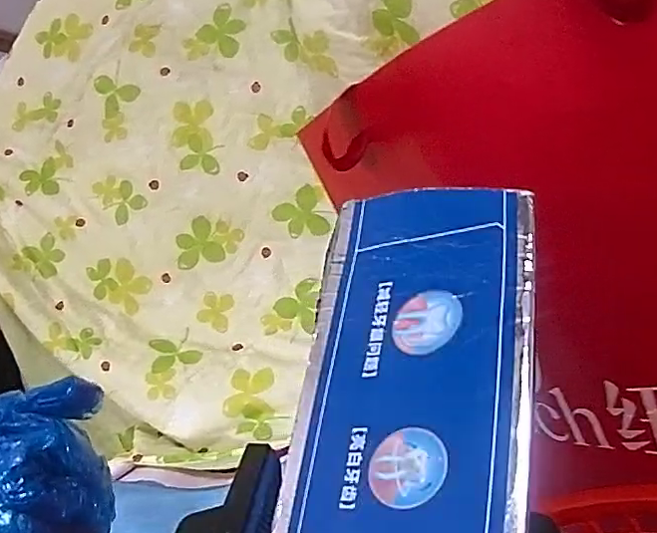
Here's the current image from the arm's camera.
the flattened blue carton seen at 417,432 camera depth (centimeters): 9
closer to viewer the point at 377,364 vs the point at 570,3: point at 377,364
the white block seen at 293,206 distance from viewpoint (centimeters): white block not found
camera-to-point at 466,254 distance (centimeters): 11
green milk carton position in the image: no green milk carton in view
